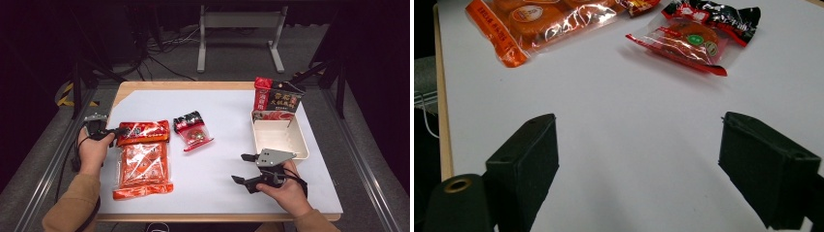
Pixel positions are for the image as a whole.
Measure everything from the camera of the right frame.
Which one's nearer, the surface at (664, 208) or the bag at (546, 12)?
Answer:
the surface at (664, 208)
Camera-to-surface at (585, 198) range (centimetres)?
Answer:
roughly 17 centimetres
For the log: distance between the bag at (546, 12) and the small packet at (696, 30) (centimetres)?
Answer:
roughly 18 centimetres
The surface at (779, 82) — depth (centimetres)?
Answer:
roughly 24 centimetres
